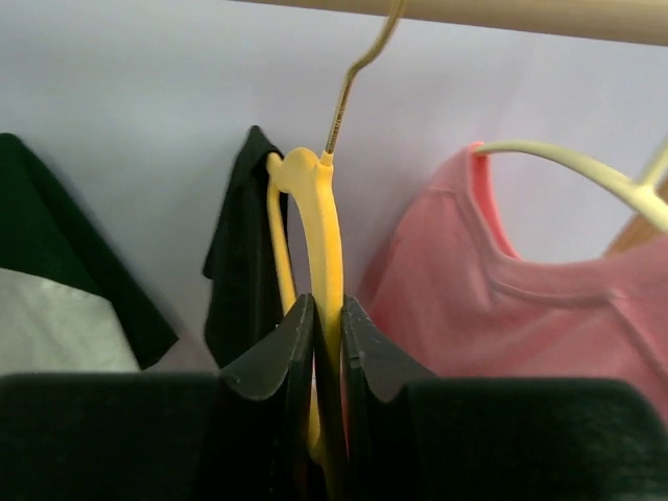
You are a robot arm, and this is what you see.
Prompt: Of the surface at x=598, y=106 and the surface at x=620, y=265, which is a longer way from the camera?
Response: surface at x=598, y=106

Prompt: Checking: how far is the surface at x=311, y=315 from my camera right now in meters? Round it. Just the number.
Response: 0.12

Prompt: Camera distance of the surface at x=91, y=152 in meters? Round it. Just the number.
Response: 0.33

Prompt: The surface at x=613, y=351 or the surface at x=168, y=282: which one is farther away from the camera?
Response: surface at x=168, y=282

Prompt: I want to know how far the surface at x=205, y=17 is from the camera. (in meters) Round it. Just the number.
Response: 0.27

